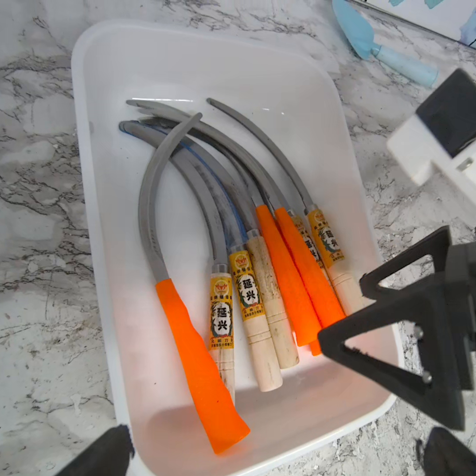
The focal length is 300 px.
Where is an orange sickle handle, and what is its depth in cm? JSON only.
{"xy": [224, 425], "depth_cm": 23.8}
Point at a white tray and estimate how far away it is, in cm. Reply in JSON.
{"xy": [132, 60], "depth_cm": 27.4}
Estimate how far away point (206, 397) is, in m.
0.24
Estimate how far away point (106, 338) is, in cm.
19.7
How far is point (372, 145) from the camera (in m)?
0.43
